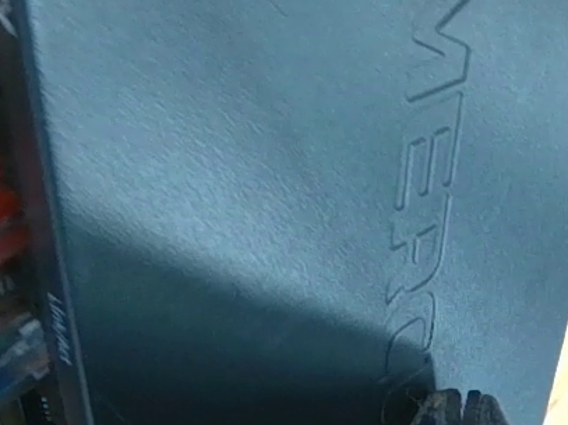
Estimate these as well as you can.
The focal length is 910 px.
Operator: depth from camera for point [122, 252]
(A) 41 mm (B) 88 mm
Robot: (B) 88 mm
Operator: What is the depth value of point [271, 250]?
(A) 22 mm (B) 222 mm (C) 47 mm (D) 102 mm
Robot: (D) 102 mm
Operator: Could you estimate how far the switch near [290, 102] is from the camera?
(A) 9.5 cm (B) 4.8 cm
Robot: (A) 9.5 cm
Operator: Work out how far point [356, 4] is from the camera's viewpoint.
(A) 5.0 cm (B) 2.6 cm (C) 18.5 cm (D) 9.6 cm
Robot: (D) 9.6 cm
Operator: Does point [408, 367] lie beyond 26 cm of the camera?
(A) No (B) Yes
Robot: (A) No
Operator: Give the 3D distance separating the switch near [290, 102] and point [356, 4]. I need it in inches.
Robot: 0.5 in
